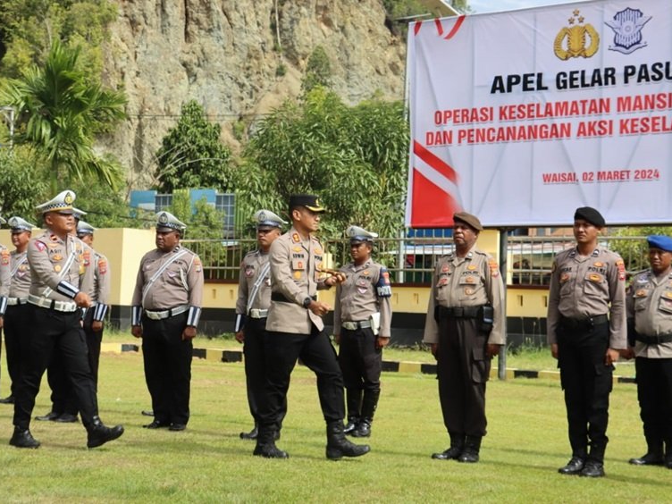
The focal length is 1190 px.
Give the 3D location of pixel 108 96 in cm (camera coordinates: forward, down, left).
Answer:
(2972, -391, 571)

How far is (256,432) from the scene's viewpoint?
10438 millimetres

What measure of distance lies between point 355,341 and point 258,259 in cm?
118

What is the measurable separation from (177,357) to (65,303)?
1.97 metres

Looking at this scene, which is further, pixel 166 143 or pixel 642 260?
pixel 166 143

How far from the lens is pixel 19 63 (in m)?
67.0

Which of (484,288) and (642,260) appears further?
(642,260)

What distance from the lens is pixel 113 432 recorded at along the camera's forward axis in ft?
29.6

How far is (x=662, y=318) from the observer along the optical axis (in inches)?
382

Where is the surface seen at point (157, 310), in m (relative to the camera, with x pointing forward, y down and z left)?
(11.05, 0.55, 1.66)

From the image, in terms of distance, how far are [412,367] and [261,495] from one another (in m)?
12.0

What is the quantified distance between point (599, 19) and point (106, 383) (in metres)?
8.12

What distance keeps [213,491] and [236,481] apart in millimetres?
403

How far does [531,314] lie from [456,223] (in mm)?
11682

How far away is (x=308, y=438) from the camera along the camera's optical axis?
1034cm

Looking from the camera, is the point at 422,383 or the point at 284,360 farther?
the point at 422,383

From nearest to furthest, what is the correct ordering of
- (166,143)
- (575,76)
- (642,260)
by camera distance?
(575,76)
(642,260)
(166,143)

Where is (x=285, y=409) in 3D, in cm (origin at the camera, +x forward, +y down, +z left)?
(931, 124, 40)

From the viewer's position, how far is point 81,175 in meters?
30.2

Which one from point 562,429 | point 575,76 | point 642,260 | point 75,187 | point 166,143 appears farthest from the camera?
point 166,143

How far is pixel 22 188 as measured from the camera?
104ft

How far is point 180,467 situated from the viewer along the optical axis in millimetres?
8177

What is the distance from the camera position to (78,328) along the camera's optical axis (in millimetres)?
9448
